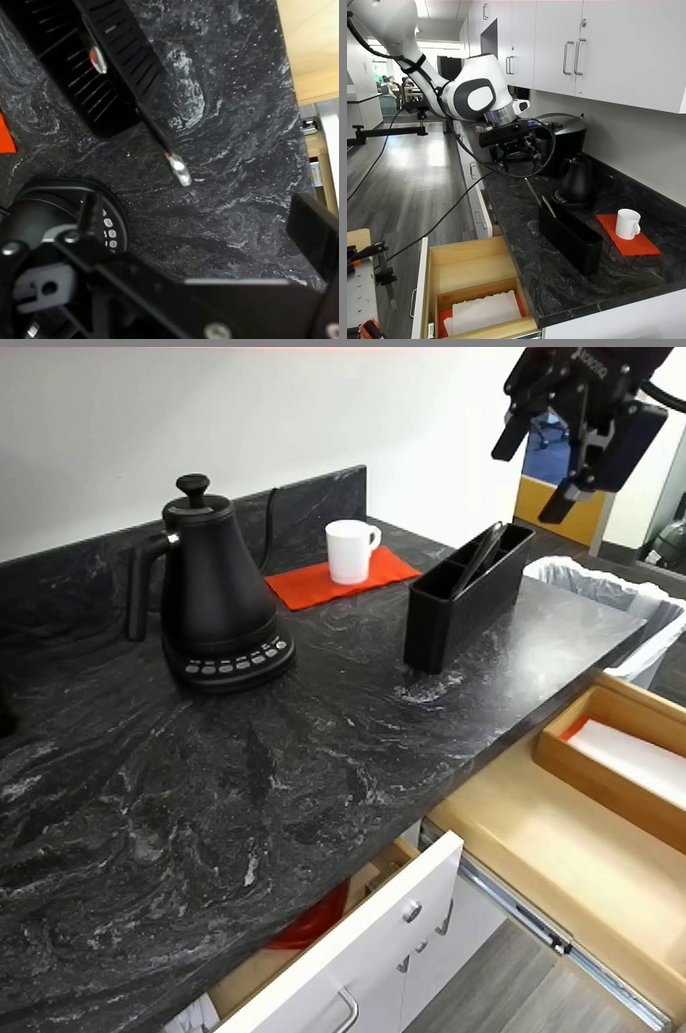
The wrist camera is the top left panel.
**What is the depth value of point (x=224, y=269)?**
54 centimetres, roughly.

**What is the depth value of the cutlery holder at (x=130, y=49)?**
32 centimetres, roughly.

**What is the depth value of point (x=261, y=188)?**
44 centimetres, roughly.

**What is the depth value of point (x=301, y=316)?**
9 centimetres, roughly.

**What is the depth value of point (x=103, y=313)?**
10 centimetres, roughly.

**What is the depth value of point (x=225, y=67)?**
37 centimetres, roughly.

